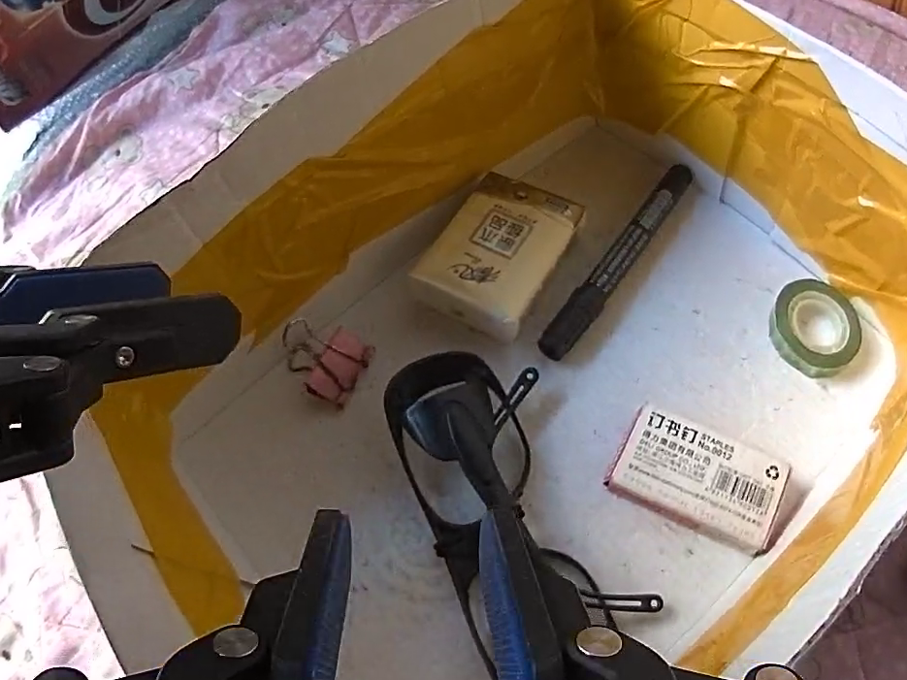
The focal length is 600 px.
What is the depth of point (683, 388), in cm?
24.7
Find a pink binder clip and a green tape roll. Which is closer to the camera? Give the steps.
Pink binder clip: pixel (331, 363), depth ~ 28.0 cm
Green tape roll: pixel (811, 306), depth ~ 24.2 cm
Comparison: 24.2 < 28.0
Closer to the camera: green tape roll
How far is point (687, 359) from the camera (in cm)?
25.2
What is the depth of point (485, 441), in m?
0.23
